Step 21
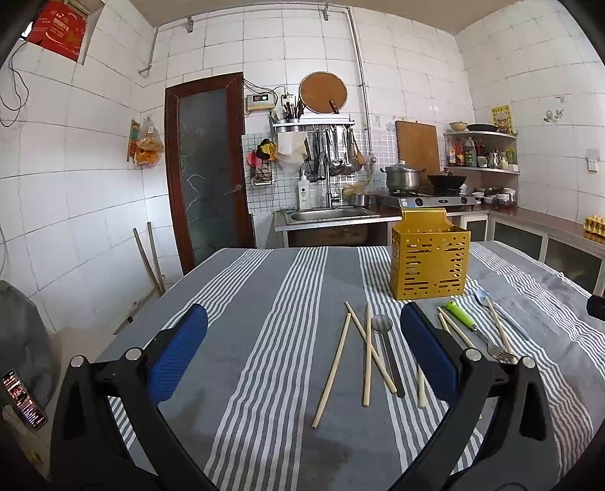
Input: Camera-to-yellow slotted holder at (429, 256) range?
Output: About 37.6 cm
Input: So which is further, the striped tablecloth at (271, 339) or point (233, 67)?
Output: Point (233, 67)
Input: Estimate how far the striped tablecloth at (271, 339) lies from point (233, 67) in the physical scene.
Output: About 187.9 cm
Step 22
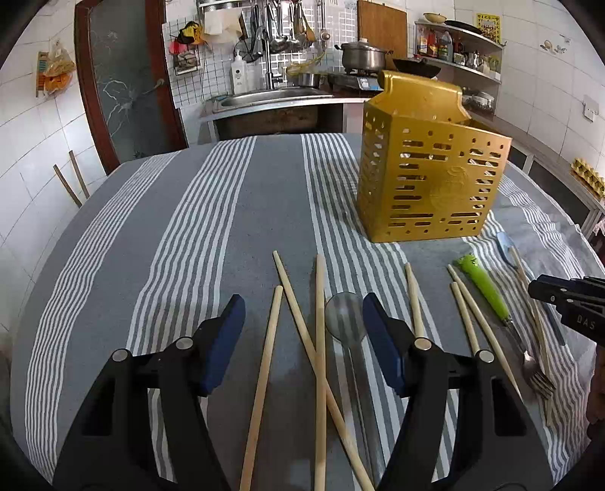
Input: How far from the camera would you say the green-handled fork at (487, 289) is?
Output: About 17.0 cm
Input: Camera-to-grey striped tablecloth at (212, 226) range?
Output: About 25.2 cm
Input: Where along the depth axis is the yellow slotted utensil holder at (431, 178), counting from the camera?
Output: About 18.3 cm
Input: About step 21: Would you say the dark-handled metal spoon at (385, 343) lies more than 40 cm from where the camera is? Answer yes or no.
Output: No
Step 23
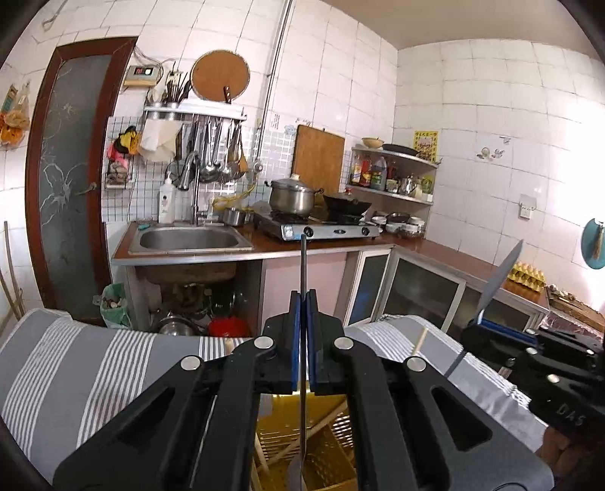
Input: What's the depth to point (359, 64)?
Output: About 155.2 cm
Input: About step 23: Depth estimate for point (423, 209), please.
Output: About 179.6 cm
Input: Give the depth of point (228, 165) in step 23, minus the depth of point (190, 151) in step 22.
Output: 79.4 cm
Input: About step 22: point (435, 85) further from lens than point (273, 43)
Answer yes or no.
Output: No
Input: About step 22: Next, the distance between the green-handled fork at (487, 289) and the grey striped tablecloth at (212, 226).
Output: About 30.0 cm
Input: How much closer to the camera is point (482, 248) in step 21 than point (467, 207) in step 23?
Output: 87.9 cm
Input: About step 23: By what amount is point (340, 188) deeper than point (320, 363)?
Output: About 175.8 cm
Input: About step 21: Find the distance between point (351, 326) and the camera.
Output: About 34.4 cm
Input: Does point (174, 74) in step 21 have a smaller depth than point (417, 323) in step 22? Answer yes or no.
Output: No
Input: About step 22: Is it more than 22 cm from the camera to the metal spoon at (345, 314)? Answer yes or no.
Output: No
